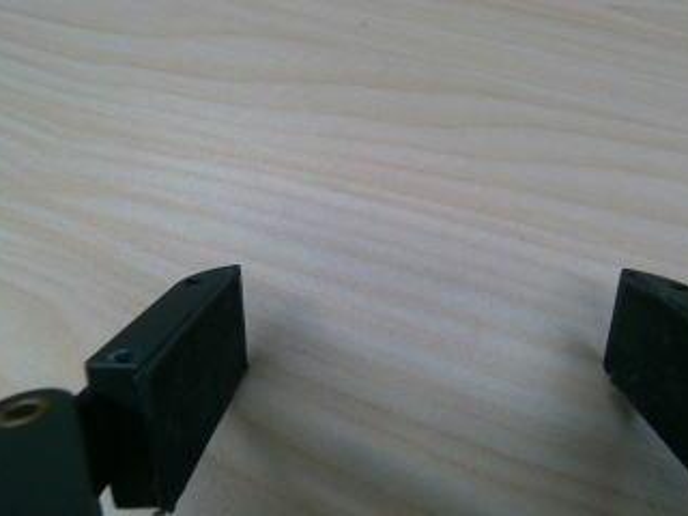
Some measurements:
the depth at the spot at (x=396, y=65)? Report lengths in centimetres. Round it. approx. 15 centimetres
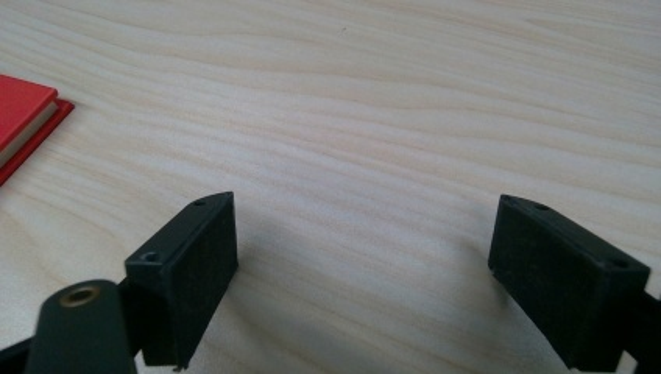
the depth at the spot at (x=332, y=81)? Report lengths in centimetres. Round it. approx. 14 centimetres
